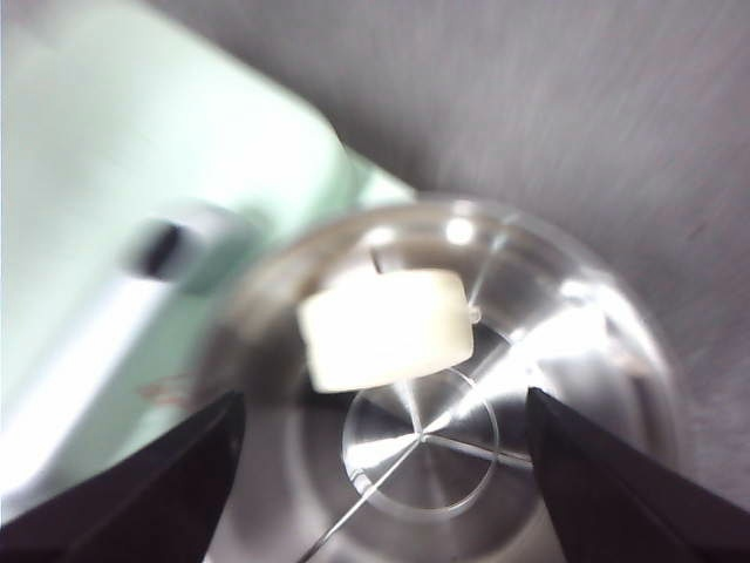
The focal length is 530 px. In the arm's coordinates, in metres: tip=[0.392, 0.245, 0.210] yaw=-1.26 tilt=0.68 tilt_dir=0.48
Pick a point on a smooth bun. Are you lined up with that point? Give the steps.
Smooth bun: at (387, 329)
Where the gripper would land, going straight down: (414, 422)
Error right in the picture ≈ -0.005 m
Error up in the picture ≈ 0.027 m
Picture right, in the arm's axes = (cos(yaw), sin(yaw)) = (cos(-1.26), sin(-1.26)) = (0.306, -0.952)
Picture up, in the arm's axes = (-sin(yaw), cos(yaw)) = (0.952, 0.306)
Move = error right × picture right + error up × picture up = -0.005 × (0.306, -0.952) + 0.027 × (0.952, 0.306) = (0.024, 0.013) m
Goal = tip + move = (0.392, 0.245) + (0.024, 0.013) = (0.416, 0.258) m
Distance to move = √(0.024² + 0.013²) = 0.027 m
Lined up (within 0.02 m)? 0.027 ≥ 0.02, so no
